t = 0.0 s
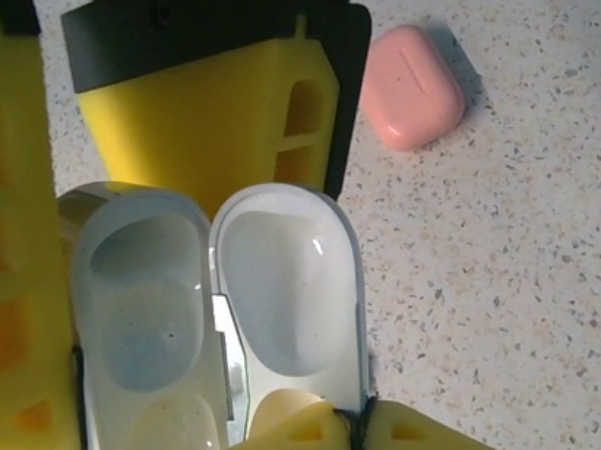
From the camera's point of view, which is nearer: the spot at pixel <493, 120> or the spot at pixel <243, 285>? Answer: The spot at pixel <243, 285>.
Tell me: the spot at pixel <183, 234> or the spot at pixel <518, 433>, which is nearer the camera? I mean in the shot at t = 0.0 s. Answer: The spot at pixel <183, 234>.
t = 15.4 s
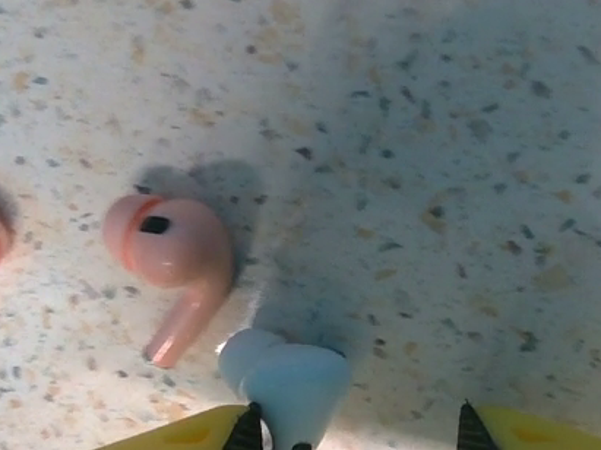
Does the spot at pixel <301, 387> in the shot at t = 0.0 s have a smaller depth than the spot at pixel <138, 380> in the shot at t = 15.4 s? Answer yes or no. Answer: Yes.
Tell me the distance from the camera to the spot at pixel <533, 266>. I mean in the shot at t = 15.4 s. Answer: 8.5 cm.
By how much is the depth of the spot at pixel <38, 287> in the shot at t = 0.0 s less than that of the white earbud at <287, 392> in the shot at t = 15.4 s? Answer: 2.1 cm.
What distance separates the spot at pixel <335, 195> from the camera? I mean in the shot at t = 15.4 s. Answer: 9.2 cm.
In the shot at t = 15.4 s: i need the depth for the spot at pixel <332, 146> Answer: 9.1 cm.
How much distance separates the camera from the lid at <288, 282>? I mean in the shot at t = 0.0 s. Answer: 8.3 cm.
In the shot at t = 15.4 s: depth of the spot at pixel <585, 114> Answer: 7.8 cm.
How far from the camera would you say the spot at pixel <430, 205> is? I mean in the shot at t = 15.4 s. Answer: 8.8 cm.
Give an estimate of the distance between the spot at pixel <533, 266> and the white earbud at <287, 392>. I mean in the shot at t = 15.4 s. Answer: 4.3 cm.
